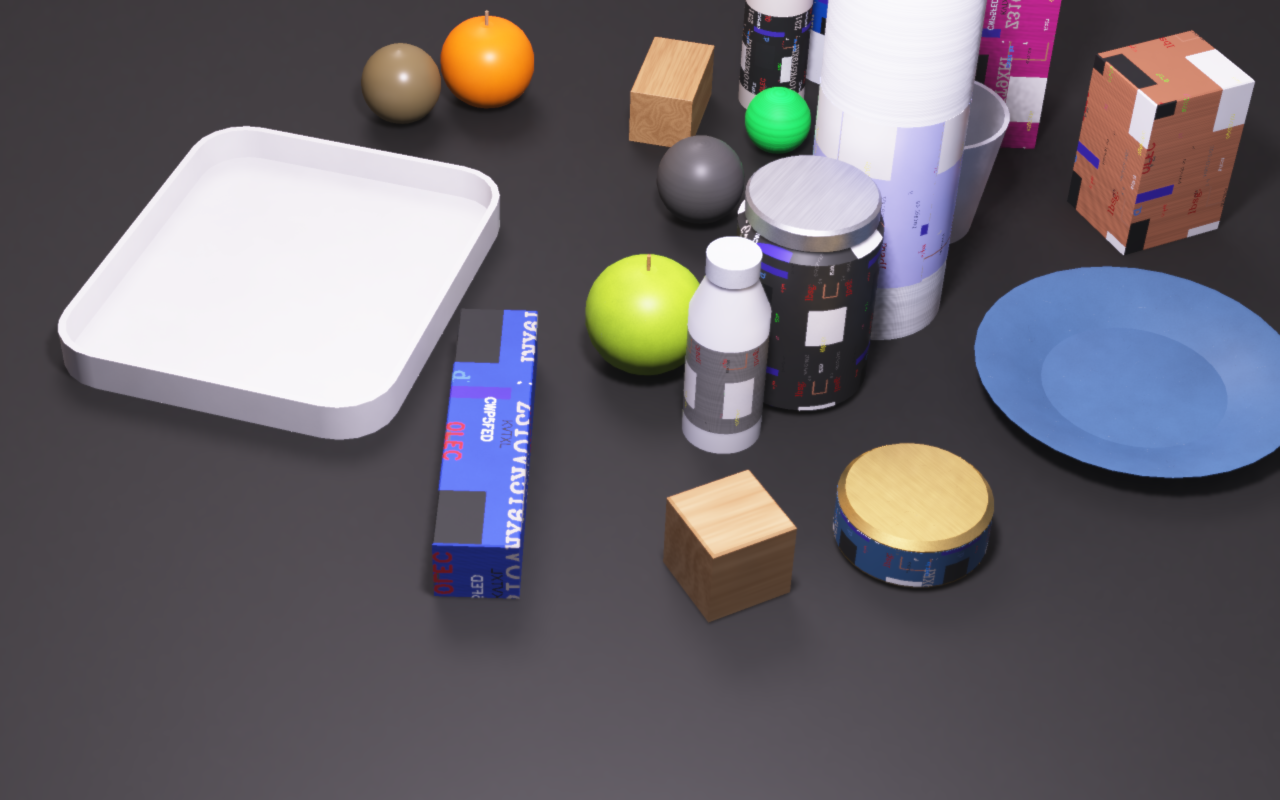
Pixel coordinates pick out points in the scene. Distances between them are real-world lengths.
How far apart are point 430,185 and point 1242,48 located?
61.8cm

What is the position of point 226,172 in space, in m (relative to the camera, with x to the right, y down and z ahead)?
(-0.273, -0.150, 1.435)

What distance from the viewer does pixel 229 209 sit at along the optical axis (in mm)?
1404

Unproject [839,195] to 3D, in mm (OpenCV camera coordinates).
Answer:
(111, -114, 1216)

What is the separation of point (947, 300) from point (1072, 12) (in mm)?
378

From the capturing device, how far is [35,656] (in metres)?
1.113

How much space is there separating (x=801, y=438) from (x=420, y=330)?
23.3cm

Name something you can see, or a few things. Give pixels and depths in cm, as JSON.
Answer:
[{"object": "bottle", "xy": [726, 350], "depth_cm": 119.6}, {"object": "jar", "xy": [815, 275], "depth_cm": 120.3}]

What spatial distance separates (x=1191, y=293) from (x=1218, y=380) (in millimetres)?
69

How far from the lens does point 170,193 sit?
1389 mm

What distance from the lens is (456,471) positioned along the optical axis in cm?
117.0

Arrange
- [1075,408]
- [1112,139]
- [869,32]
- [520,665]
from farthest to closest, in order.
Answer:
[1112,139], [1075,408], [869,32], [520,665]

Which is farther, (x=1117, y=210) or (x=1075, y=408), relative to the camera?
(x=1117, y=210)

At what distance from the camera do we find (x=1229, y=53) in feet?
5.230

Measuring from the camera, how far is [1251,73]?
1574mm

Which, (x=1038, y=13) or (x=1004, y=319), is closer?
(x=1004, y=319)

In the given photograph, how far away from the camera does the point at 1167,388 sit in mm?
1297

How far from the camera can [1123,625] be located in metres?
1.154
